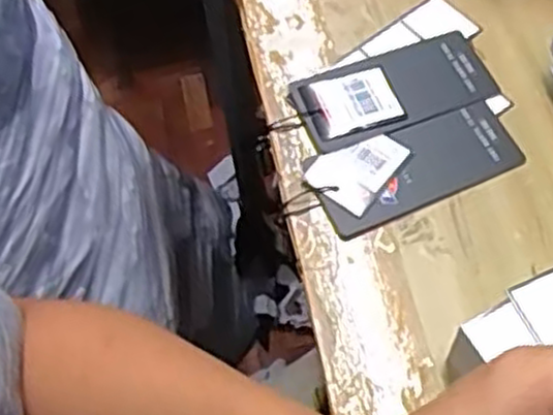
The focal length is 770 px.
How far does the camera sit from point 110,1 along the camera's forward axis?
1677 mm

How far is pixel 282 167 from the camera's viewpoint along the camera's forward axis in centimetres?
40.7

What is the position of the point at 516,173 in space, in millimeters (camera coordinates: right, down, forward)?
(126, -18, 403)

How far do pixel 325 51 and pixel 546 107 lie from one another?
0.127 m

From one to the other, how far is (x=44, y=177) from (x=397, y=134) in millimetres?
443

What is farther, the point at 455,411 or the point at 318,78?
the point at 318,78

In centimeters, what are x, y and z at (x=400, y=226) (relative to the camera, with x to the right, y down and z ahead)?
(6.3, 0.9, 39.1)

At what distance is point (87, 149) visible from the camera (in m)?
0.851

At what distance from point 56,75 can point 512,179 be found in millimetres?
525

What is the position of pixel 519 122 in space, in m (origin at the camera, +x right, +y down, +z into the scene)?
(0.132, -0.047, 0.418)

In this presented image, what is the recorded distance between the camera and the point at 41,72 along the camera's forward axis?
75.1 centimetres

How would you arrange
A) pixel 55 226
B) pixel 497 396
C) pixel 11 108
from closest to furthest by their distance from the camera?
1. pixel 497 396
2. pixel 11 108
3. pixel 55 226

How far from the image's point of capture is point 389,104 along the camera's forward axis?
41.8 centimetres

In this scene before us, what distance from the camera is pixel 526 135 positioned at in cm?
41.5

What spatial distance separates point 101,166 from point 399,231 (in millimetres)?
584

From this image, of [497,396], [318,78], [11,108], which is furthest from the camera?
[11,108]

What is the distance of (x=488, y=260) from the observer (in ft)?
1.260

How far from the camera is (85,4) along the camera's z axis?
66.04 inches

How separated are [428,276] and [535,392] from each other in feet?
0.544

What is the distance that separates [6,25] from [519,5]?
0.419 metres

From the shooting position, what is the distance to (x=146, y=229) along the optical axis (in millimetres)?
1022
